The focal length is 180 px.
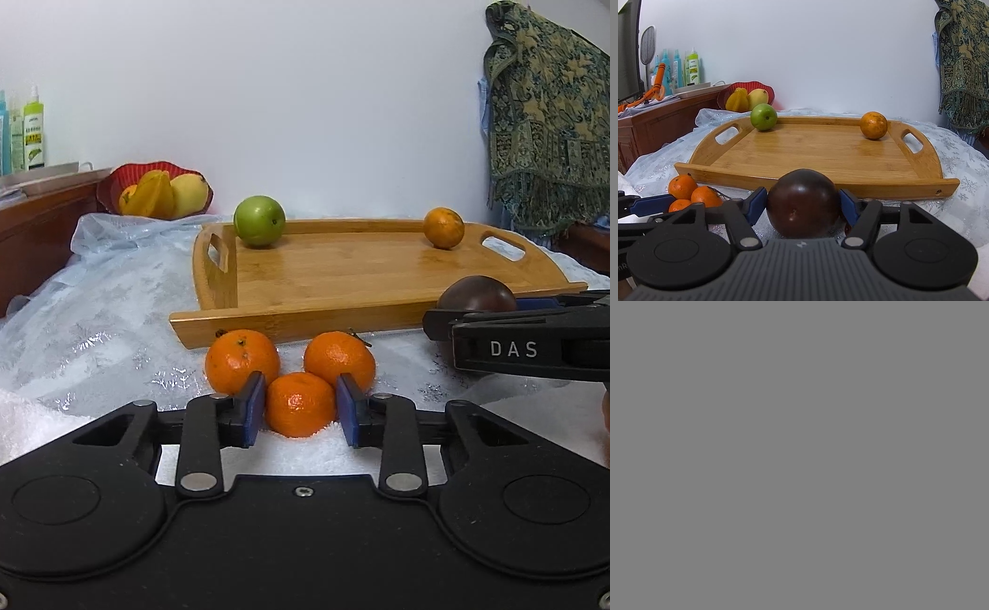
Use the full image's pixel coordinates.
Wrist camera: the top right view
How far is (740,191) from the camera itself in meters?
0.20

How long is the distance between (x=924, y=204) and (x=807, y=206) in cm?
14.9

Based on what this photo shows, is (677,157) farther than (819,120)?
No

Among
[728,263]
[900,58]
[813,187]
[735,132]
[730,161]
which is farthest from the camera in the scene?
[900,58]

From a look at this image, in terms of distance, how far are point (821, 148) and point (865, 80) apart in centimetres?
50.7

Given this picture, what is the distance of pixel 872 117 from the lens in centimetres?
30.0

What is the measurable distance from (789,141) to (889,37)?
24.27 inches

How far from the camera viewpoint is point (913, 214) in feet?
0.25

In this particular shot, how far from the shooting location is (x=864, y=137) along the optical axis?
0.33 metres

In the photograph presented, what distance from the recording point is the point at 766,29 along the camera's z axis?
0.64 metres

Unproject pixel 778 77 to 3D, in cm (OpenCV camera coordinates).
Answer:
(-10.5, -31.4, 71.9)

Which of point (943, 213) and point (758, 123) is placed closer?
point (943, 213)

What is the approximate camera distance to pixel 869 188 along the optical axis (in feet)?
0.56

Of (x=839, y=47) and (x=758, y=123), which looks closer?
(x=758, y=123)

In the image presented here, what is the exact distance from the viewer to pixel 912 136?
1.035ft

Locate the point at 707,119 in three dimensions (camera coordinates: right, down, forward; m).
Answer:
(-0.292, -0.094, 0.489)

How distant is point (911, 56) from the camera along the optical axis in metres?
0.56

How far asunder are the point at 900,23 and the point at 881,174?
27.09 inches

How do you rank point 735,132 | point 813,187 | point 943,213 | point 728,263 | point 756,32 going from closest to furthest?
point 728,263, point 813,187, point 943,213, point 735,132, point 756,32

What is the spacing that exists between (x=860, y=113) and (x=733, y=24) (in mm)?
720

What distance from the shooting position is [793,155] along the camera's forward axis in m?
0.27

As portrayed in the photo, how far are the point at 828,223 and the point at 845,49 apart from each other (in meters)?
0.69

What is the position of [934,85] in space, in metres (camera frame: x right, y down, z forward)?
(0.561, -0.274, 0.582)
